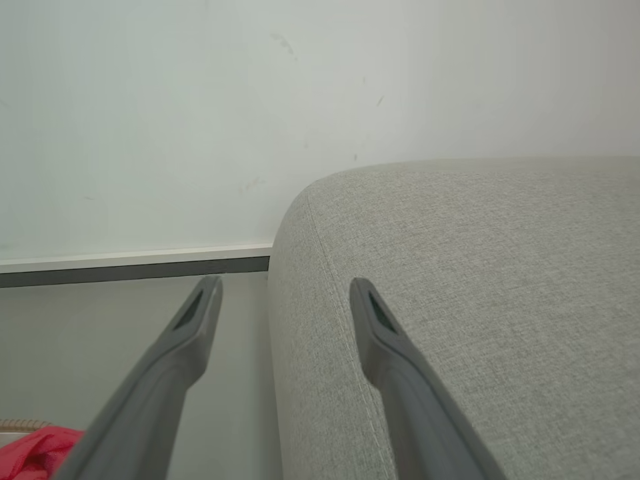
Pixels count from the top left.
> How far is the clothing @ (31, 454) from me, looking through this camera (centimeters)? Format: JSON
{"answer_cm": 24.1}
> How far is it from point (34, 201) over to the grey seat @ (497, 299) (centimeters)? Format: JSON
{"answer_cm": 69.4}
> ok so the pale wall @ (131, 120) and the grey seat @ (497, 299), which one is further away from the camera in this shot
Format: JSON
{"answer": "pale wall"}
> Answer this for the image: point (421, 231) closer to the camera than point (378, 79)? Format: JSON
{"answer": true}
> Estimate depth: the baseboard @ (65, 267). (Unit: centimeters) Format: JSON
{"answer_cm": 59.1}
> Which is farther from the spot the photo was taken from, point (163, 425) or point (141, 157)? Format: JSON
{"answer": "point (141, 157)"}
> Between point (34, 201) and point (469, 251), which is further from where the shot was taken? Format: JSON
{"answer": "point (34, 201)"}
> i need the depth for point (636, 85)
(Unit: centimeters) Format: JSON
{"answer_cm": 62.3}
